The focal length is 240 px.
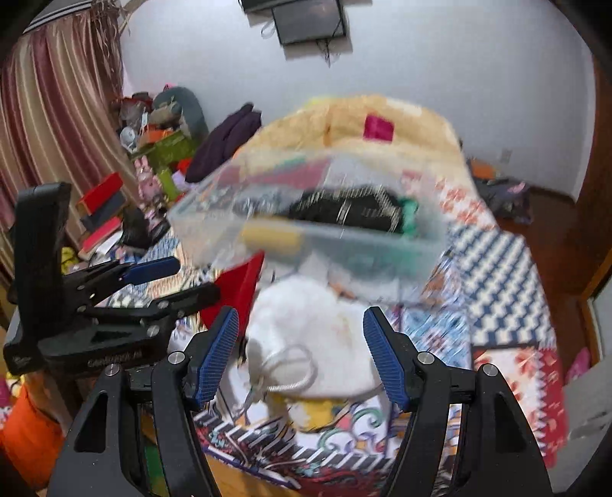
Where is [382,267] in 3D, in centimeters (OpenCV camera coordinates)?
(6.2, 1.0, 16.7)

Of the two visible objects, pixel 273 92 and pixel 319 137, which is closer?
pixel 319 137

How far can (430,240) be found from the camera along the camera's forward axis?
0.16 metres

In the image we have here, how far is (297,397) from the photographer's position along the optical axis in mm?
128

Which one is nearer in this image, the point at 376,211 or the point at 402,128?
the point at 376,211

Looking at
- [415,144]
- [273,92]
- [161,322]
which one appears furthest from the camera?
[273,92]

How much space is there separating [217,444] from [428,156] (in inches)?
26.26

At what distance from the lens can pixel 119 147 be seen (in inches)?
50.17

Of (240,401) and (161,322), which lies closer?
(161,322)

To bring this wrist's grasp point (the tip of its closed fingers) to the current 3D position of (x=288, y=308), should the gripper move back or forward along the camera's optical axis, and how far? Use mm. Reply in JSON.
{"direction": "forward", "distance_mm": 26}

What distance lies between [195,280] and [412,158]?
1.755 feet

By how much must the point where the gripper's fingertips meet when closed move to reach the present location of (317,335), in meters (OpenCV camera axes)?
(0.011, 0.015, 0.015)

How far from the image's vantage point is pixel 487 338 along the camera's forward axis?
14.6cm

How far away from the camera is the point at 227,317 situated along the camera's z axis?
102 mm

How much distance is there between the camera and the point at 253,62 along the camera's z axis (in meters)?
1.12

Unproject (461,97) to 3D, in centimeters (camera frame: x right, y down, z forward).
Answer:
(94.7, -90.9, 90.1)

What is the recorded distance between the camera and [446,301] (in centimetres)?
18.2

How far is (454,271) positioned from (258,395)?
0.701ft

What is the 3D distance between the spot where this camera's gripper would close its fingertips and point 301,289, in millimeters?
44

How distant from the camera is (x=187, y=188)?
3.135 feet

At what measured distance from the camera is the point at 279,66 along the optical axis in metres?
1.11

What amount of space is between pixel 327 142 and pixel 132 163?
1607 millimetres

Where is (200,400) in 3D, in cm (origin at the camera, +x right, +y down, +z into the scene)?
(-3.2, 4.7, 6.0)

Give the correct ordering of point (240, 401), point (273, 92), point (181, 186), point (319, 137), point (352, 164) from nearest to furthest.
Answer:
point (240, 401) < point (352, 164) < point (319, 137) < point (181, 186) < point (273, 92)

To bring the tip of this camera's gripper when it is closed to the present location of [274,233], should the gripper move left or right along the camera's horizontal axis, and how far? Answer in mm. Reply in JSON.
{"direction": "left", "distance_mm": 20}

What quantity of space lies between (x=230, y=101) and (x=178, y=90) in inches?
17.38

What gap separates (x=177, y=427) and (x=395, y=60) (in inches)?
59.97
